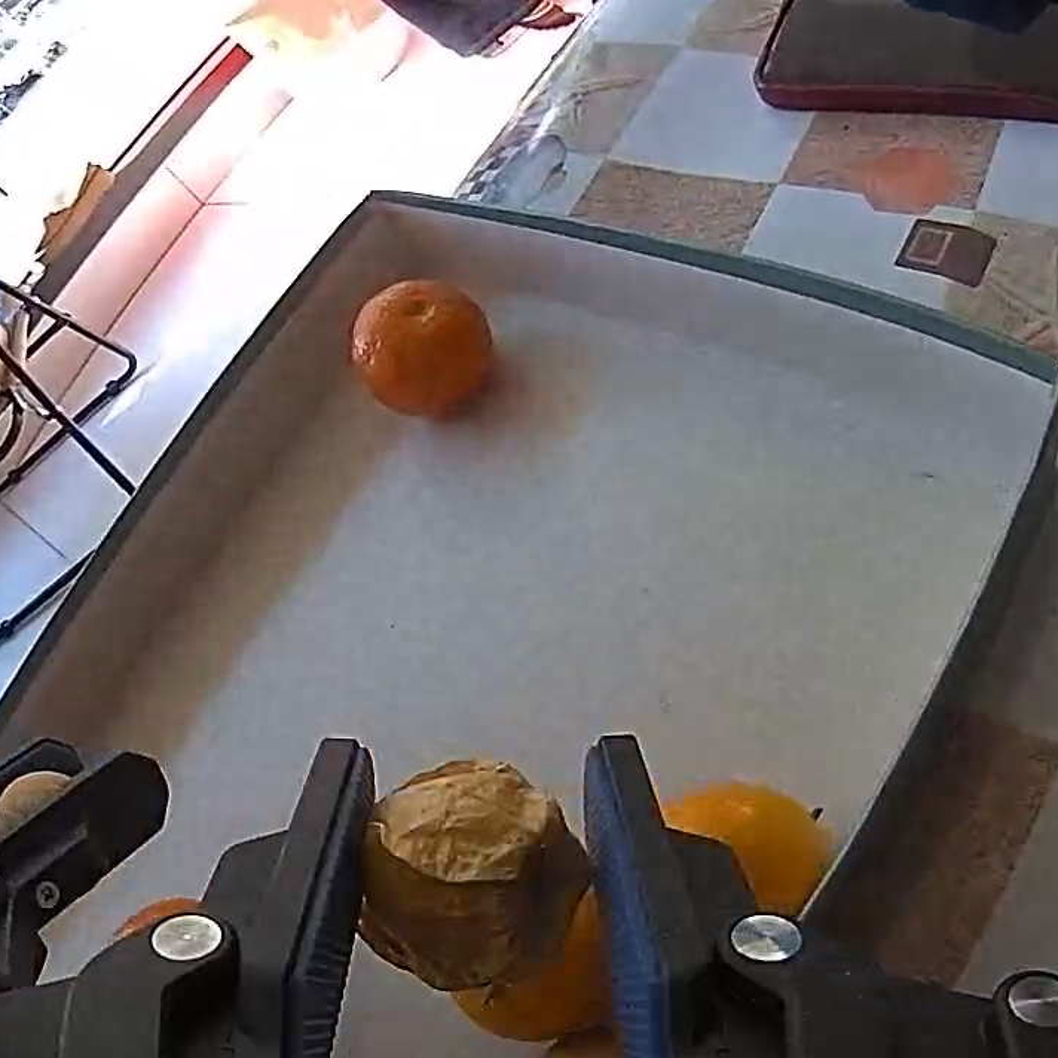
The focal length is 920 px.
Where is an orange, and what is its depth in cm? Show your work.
Location: (424, 346)
Opposite edges: (351, 348), (492, 348)
Apparent size = 492 - 351 = 141 px
True size ~ 3.7 cm
Distance from the camera = focal length * true size / apparent size = 920 * 3.7 / 141 = 24.1 cm
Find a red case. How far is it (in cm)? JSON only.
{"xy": [895, 98], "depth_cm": 23.5}
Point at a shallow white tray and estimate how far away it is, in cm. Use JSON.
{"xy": [730, 508], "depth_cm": 20.0}
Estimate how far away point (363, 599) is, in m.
0.235
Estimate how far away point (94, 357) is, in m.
1.590
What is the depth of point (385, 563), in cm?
23.8
